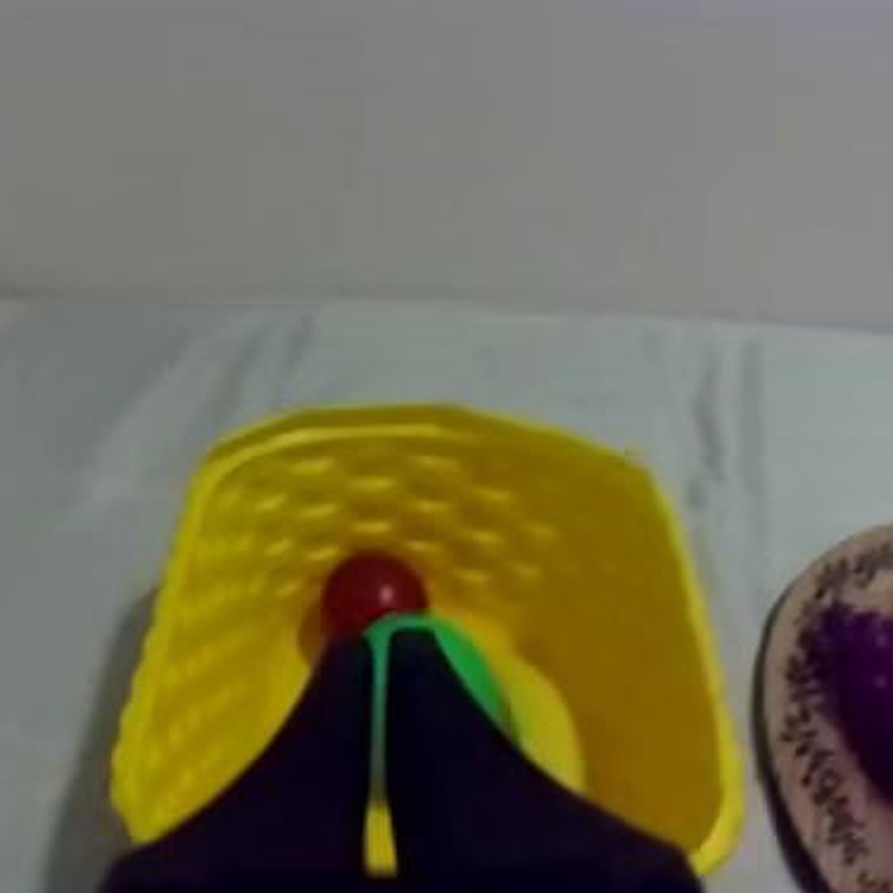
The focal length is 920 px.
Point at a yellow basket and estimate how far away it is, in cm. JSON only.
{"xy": [236, 549], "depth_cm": 39.3}
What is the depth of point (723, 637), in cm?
44.6
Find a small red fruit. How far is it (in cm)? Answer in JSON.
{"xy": [369, 585], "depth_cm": 41.1}
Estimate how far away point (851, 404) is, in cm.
62.5
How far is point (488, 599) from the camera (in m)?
0.443
